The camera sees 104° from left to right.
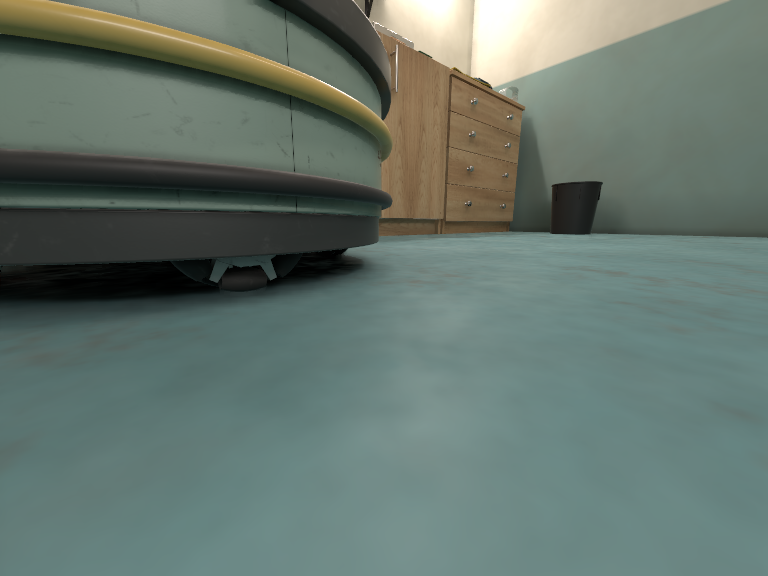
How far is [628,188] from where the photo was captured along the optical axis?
1639mm

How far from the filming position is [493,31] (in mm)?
2079

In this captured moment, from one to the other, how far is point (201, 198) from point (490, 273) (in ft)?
1.013

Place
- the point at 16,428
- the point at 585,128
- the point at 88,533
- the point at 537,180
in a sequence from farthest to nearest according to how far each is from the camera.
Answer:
the point at 537,180, the point at 585,128, the point at 16,428, the point at 88,533

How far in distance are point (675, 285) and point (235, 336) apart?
39.9 centimetres

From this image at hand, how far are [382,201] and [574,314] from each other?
224 millimetres

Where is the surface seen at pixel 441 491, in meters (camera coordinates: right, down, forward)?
(0.013, 0.047, 0.070)

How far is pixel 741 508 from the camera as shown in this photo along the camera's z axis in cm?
6.6

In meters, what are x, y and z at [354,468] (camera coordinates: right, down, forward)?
(-0.008, 0.046, 0.076)

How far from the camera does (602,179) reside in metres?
1.722

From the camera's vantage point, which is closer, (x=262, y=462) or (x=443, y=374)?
(x=262, y=462)

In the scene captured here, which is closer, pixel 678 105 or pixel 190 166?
pixel 190 166

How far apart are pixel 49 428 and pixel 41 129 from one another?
179mm

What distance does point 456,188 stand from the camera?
1656 millimetres

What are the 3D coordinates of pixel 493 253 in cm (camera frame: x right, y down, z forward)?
(22.4, -7.1, 61.4)

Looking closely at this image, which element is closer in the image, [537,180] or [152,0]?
[152,0]

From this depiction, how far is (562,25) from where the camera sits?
1.769 m

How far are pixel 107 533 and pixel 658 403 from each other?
0.157 metres

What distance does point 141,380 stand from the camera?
0.390 feet

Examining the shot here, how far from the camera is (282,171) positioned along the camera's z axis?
0.228 metres

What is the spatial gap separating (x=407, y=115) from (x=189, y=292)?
135.0cm

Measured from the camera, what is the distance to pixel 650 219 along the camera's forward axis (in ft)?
5.207

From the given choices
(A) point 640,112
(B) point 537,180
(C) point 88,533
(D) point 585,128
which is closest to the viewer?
(C) point 88,533
